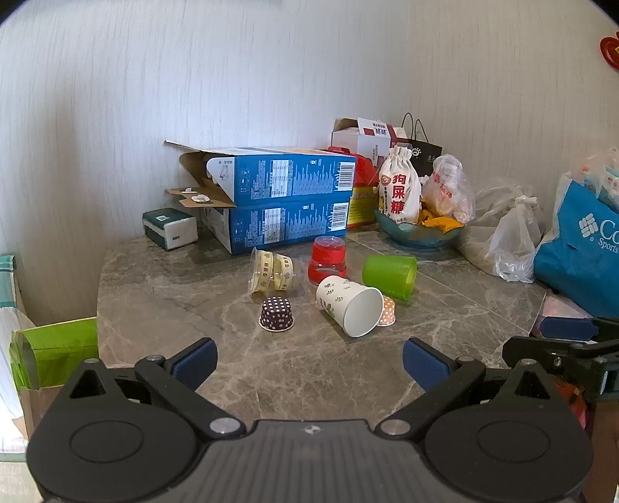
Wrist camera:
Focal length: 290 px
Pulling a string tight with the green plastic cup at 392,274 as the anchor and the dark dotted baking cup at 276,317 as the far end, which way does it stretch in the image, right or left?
left
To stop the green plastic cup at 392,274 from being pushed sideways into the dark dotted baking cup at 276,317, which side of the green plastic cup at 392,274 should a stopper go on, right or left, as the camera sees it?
left
